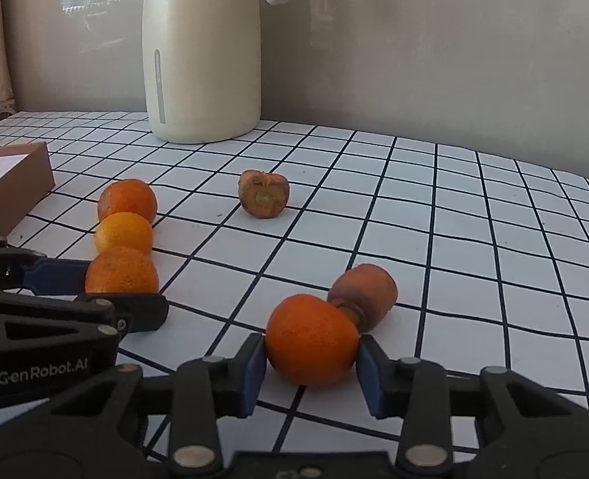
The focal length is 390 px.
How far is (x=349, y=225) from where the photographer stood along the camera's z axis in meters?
0.274

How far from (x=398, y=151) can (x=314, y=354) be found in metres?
0.310

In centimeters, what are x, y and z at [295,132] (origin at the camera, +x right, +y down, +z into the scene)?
(0.0, -12.0, 43.5)

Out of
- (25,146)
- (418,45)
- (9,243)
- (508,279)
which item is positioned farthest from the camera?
(418,45)

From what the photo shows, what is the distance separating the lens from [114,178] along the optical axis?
13.43 inches

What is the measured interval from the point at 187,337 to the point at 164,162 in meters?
0.233

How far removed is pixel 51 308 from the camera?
0.389ft

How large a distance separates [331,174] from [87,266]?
0.728 feet

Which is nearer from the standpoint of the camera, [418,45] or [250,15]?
[250,15]

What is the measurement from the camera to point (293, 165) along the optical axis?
361 mm

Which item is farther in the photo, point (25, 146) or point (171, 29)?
point (171, 29)

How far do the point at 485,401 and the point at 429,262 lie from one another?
6.63 inches

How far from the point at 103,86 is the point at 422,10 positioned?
19.68 inches

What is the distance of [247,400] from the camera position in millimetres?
97

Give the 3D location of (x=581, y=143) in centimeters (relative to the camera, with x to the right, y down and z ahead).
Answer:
(34.4, -11.9, 37.5)

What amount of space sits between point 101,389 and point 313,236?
7.69 inches

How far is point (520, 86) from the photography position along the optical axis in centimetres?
37.6

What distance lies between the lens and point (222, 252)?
0.247 meters

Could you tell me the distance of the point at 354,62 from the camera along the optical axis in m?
0.434

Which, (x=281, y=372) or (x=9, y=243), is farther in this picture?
(x=9, y=243)

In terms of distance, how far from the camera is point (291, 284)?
222 millimetres

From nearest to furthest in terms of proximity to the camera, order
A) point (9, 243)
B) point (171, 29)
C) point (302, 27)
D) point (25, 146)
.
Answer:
point (9, 243)
point (25, 146)
point (171, 29)
point (302, 27)

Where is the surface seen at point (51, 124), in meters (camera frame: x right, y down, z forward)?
(-0.381, -0.180, 0.515)
